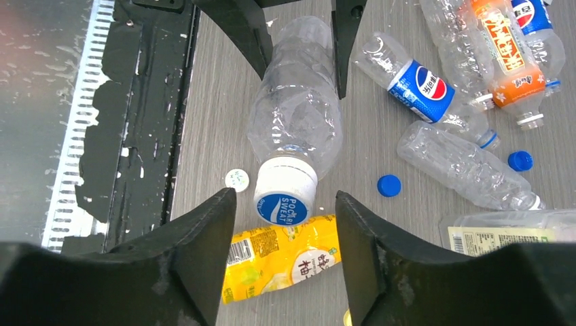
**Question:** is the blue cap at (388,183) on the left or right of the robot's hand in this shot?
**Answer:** right

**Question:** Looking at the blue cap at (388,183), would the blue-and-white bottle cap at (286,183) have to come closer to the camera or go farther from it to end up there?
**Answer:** farther

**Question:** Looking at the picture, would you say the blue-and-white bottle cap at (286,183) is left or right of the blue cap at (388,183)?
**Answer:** left

